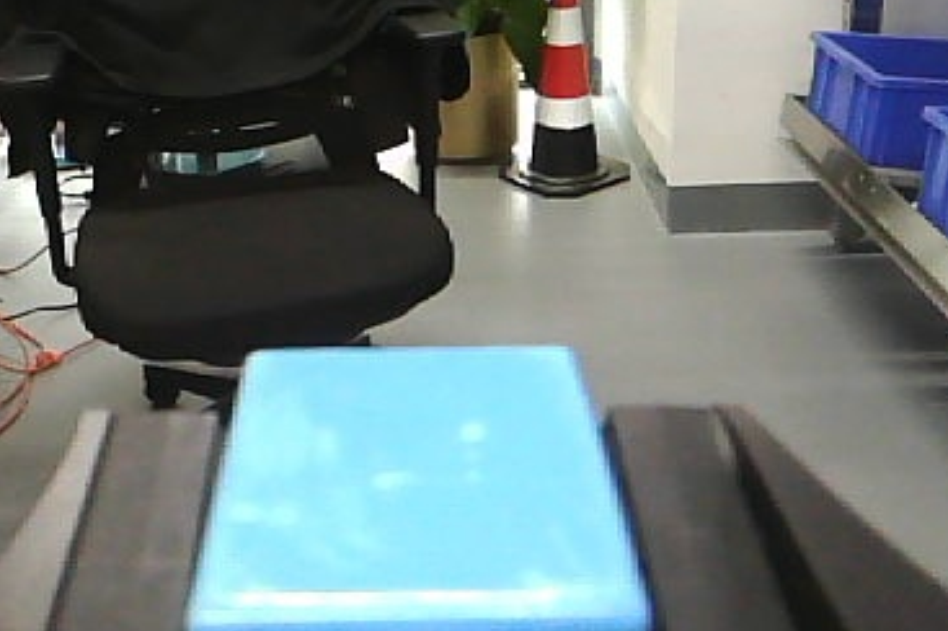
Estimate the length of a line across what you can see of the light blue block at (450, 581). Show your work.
Physical size ≈ 2.8 cm
Edges: (197, 581), (639, 581)
Size in the image = 639 - 197 = 442 px
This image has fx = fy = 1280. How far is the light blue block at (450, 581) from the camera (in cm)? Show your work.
Depth = focal length * physical size / size in the image = 1280 * 2.8 / 442 = 8.1 cm
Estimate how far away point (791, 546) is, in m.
0.086
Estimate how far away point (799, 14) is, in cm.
247.1
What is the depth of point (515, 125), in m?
3.140
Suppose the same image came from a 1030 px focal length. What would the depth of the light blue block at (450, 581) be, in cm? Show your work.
Depth = focal length * physical size / size in the image = 1030 * 2.8 / 442 = 6.5 cm
